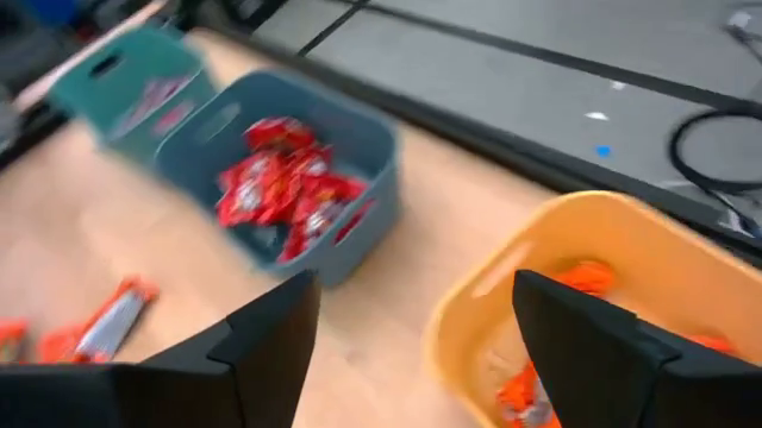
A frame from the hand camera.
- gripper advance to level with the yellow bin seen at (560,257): 132 mm.
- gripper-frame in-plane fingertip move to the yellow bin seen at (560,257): Right 106 mm, down 59 mm.
